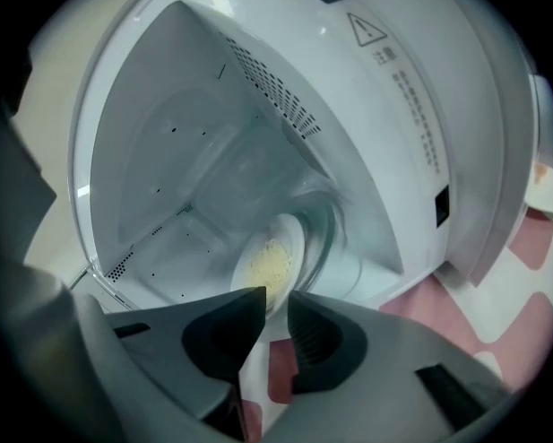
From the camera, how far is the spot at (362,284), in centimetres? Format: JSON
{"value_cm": 8.1}
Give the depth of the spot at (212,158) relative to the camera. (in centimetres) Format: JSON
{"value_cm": 23.3}
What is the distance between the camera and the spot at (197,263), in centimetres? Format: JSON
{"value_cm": 26.8}
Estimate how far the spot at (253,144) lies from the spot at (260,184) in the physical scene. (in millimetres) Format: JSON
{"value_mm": 83}
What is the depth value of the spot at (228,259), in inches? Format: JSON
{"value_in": 11.9}
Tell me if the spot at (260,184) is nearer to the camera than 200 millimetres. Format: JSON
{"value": false}
